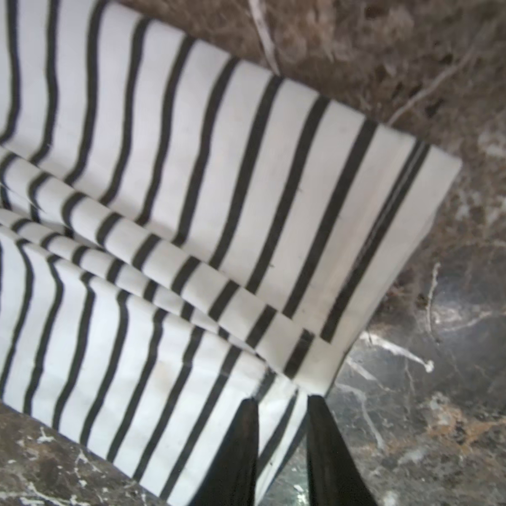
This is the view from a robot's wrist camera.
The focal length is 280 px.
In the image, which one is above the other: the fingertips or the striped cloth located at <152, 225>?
The striped cloth located at <152, 225>

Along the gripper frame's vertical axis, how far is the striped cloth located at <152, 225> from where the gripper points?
Up 41 millimeters

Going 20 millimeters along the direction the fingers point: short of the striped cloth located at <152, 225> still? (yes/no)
Yes

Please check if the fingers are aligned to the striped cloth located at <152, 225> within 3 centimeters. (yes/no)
No

